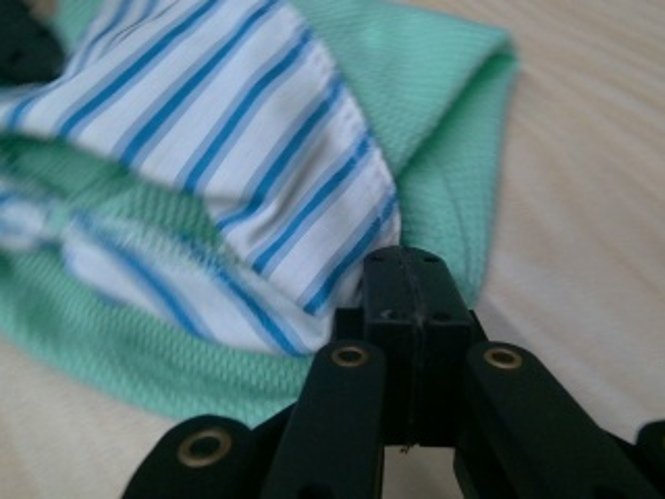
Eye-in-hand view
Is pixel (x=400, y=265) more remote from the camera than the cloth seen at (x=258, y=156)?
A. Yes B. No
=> B
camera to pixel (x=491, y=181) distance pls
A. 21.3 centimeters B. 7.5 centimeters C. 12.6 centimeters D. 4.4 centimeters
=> C
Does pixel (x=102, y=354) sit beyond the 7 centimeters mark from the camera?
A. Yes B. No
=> A
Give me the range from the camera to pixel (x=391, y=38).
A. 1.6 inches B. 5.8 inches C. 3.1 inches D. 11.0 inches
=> B
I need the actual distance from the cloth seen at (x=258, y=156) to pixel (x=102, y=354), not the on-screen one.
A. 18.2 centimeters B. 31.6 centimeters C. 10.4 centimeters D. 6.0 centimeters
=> D
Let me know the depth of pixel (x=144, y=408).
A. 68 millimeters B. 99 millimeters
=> B
